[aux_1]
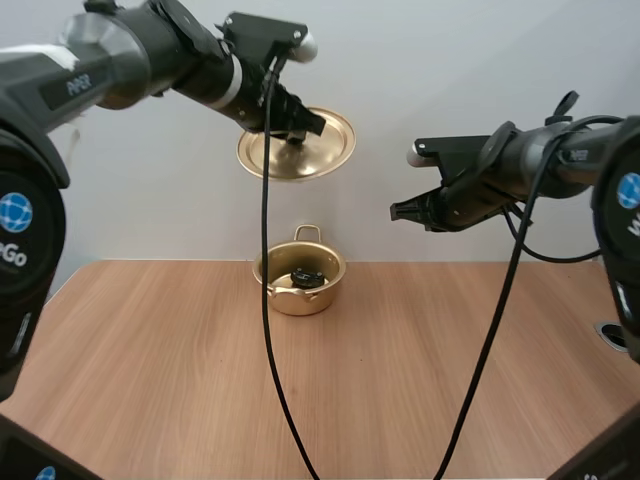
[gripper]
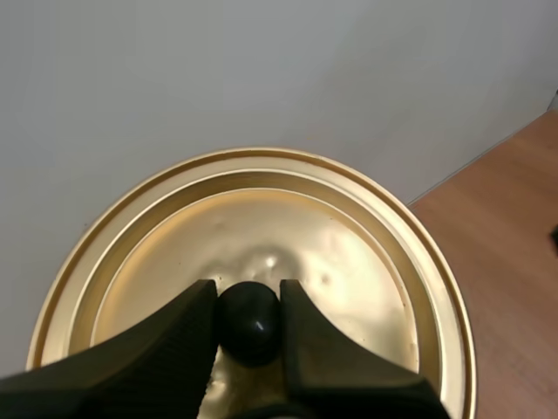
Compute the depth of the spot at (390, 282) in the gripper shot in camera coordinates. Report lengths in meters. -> 0.152 m
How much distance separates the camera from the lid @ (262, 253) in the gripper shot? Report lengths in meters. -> 0.156 m
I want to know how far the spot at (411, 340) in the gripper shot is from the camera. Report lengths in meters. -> 0.142 m
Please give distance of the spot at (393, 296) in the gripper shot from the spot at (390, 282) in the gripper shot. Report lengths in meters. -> 0.006 m
